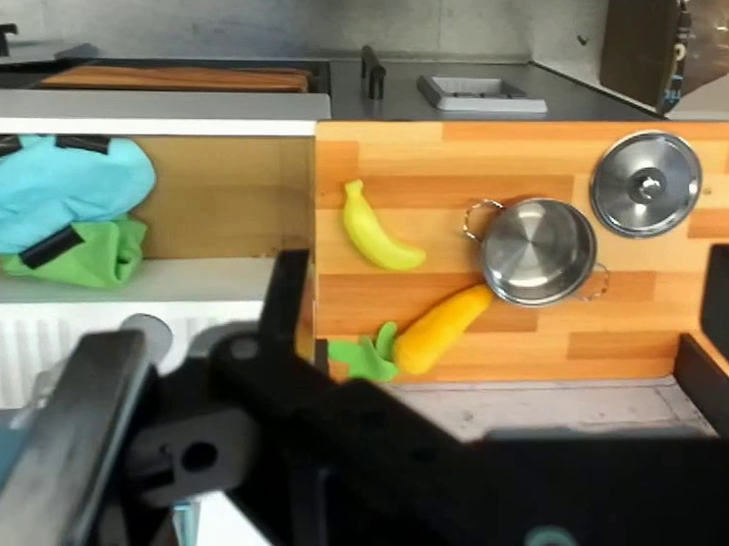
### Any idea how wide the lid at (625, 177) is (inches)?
roughly 3.8 inches

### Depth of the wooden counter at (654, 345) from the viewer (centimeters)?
About 67.7 centimeters from the camera.

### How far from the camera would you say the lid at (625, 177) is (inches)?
I'd say 24.5 inches.

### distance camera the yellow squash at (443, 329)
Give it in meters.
Close to 0.631 meters.

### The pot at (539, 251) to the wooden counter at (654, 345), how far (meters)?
approx 0.153 meters

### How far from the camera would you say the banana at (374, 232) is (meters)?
That's 0.599 meters.

